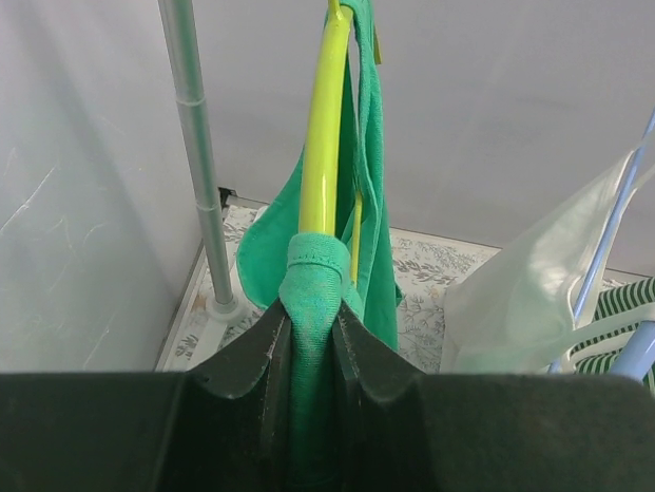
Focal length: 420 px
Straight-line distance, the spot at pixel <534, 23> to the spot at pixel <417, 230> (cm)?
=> 37.2 centimetres
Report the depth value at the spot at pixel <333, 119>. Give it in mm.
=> 149 millimetres
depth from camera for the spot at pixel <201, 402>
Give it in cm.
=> 3.7 centimetres
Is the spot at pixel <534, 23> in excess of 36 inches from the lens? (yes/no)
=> No
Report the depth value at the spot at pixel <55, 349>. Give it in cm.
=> 36.5 centimetres
